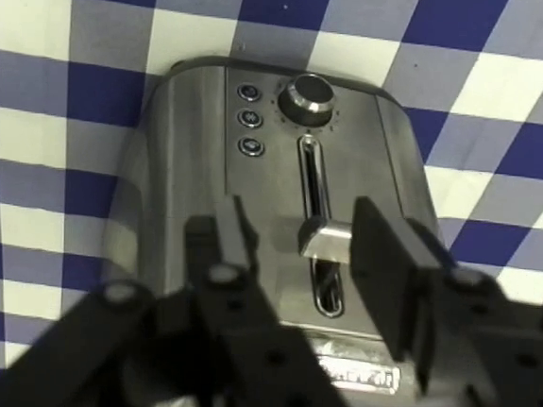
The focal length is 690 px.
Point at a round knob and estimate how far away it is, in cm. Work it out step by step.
Position in the image: (308, 96)
Endpoints: (280, 93), (333, 106)
Size in the image = sqrt((333 - 280)^2 + (106 - 93)^2) = 55 px
Actual size: about 2.6 cm
Depth = focal length * actual size / size in the image = 690 * 2.6 / 55 = 32.6 cm
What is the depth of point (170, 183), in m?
0.317
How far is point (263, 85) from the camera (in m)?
0.352
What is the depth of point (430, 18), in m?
0.360
